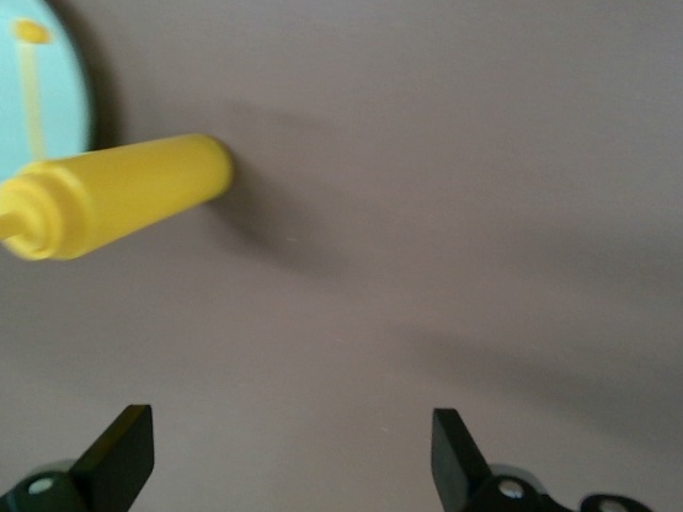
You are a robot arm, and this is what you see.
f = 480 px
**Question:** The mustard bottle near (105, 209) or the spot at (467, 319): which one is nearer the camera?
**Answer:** mustard bottle near (105, 209)

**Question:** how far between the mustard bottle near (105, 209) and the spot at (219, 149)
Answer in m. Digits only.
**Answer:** 0.117

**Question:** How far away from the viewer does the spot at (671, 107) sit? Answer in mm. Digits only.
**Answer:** 254

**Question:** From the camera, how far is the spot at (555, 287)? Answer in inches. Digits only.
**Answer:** 11.8

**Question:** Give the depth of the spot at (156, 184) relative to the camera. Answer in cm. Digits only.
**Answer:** 25.7

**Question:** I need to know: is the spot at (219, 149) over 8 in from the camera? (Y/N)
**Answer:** Y

